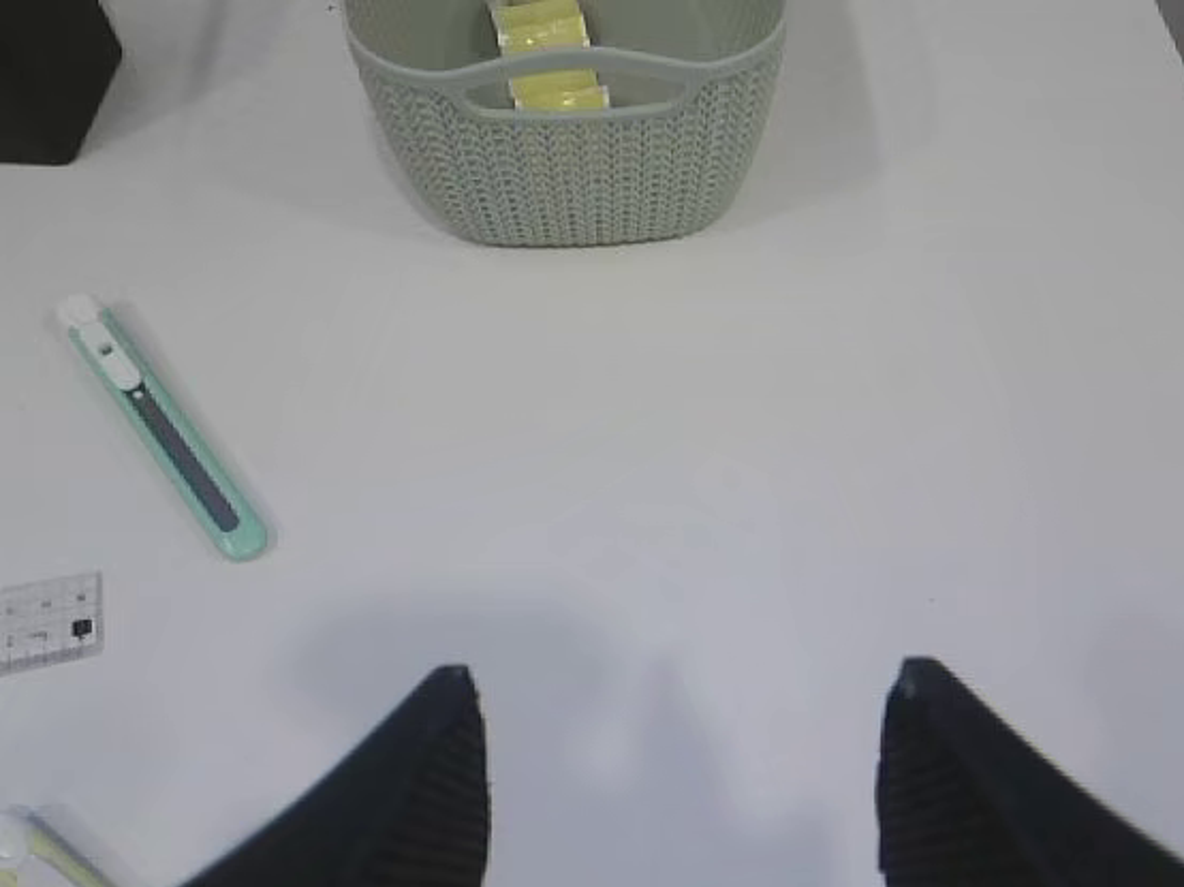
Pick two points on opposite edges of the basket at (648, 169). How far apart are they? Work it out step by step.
True size ≈ 13.2 cm
Edge pixels: (381, 122), (764, 122)
Apparent size = 764 - 381 = 383 px
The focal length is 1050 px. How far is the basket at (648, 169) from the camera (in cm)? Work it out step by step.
Depth = focal length × true size / apparent size = 1050 × 13.2 / 383 = 36.2 cm
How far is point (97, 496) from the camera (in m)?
0.35
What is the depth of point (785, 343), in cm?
39.4
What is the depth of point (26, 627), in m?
0.33
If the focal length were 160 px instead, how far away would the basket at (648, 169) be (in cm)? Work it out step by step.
Depth = focal length × true size / apparent size = 160 × 13.2 / 383 = 5.5 cm
